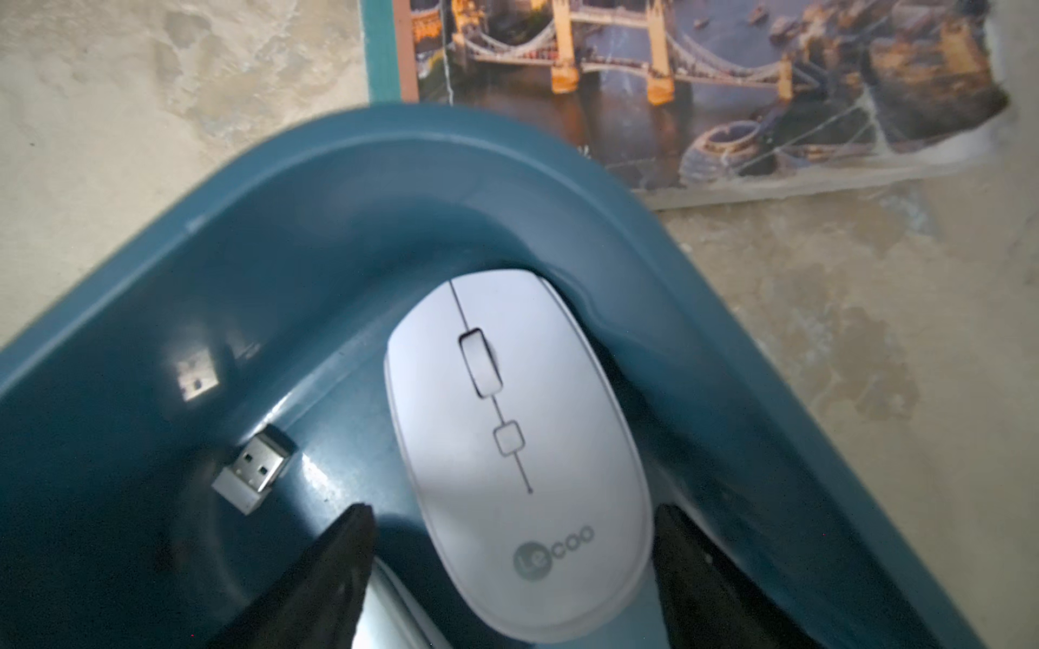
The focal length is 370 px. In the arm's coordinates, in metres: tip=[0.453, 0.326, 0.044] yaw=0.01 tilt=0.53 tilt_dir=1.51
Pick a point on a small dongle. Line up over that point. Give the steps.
Small dongle: pixel (257, 469)
Where the gripper would land: (515, 529)
Error right in the image ≈ -0.081 m
Error up in the image ≈ 0.007 m
Image right, in the arm's axes = (cos(yaw), sin(yaw)) = (cos(0.01), sin(0.01)) = (1.000, 0.010)
Image up, in the arm's axes = (-sin(yaw), cos(yaw)) = (-0.010, 1.000)
Move = error right × image right + error up × image up = -0.081 × (1.000, 0.010) + 0.007 × (-0.010, 1.000) = (-0.081, 0.006) m
Goal = tip + move = (0.453, 0.326) + (-0.081, 0.006) = (0.372, 0.332) m
Length of the move = √((-0.081)² + 0.006²) = 0.081 m
Lined up to begin with (within 0.02 m)? 0.081 ≥ 0.02, so no
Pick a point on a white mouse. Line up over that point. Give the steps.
White mouse: pixel (518, 450)
Where the gripper would land: (515, 529)
Error right in the image ≈ 0.000 m
Error up in the image ≈ 0.021 m
Image right, in the arm's axes = (cos(yaw), sin(yaw)) = (cos(0.01), sin(0.01)) = (1.000, 0.010)
Image up, in the arm's axes = (-sin(yaw), cos(yaw)) = (-0.010, 1.000)
Move = error right × image right + error up × image up = 0.000 × (1.000, 0.010) + 0.021 × (-0.010, 1.000) = (0.000, 0.021) m
Goal = tip + move = (0.453, 0.326) + (0.000, 0.021) = (0.453, 0.347) m
Length of the move = √(0.000² + 0.021²) = 0.021 m
Lined up to begin with (within 0.02 m)? 0.021 ≥ 0.02, so no
